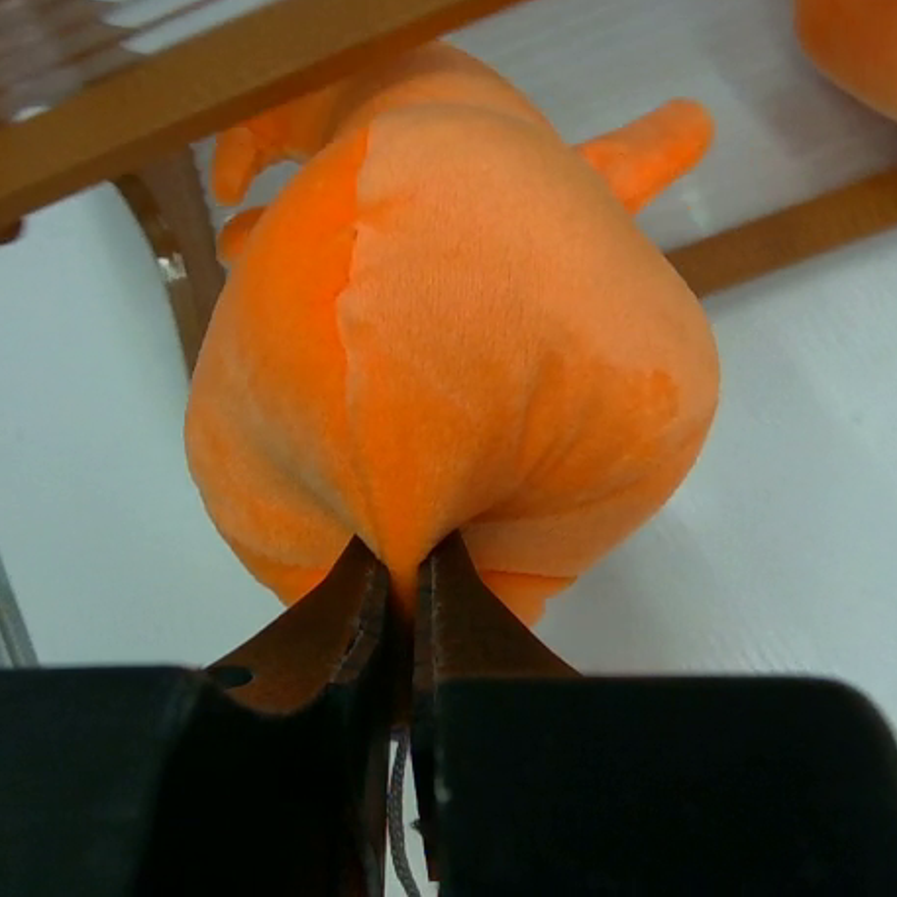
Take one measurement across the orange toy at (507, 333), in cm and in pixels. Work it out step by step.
True size ≈ 9.2 cm
Opposite edges: (216, 312), (713, 349)
Apparent size = √((713 − 216)² + (349 − 312)²) = 498 px
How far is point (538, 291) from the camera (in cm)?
12.5
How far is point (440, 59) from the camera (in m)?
0.181
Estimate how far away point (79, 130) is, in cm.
17.3
